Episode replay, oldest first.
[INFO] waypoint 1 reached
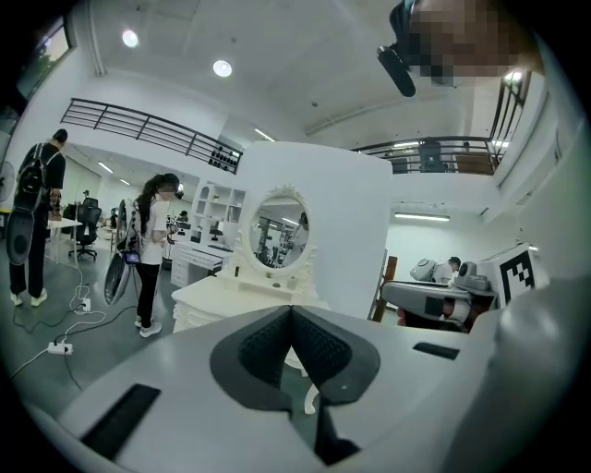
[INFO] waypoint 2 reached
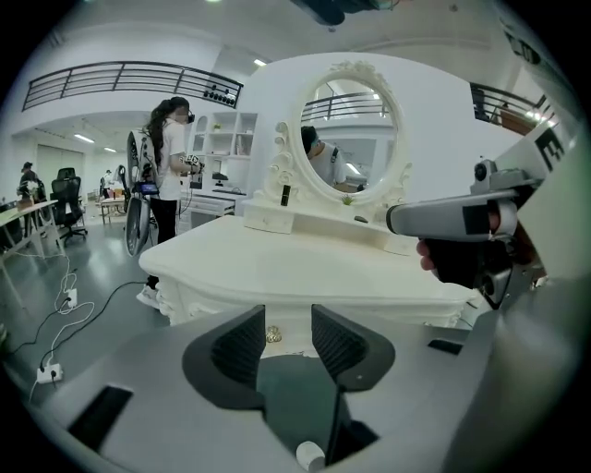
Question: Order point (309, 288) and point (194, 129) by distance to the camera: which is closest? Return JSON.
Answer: {"result": "point (309, 288)"}

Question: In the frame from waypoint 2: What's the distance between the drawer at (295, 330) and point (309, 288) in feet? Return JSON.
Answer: {"result_ft": 0.3}

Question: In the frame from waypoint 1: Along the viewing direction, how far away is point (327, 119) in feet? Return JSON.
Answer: {"result_ft": 14.0}

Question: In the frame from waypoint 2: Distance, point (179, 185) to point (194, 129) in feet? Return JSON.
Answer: {"result_ft": 4.8}

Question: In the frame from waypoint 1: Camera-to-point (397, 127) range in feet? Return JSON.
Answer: {"result_ft": 11.6}

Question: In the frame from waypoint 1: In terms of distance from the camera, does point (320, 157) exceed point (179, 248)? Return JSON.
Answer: {"result": false}

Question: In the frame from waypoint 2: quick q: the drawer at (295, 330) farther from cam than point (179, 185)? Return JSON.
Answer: {"result": false}

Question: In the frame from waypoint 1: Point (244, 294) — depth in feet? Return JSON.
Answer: {"result_ft": 2.9}

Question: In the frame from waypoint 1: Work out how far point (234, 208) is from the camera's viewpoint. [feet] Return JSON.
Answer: {"result_ft": 7.7}

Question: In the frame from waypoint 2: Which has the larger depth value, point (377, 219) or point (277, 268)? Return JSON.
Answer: {"result": "point (377, 219)"}

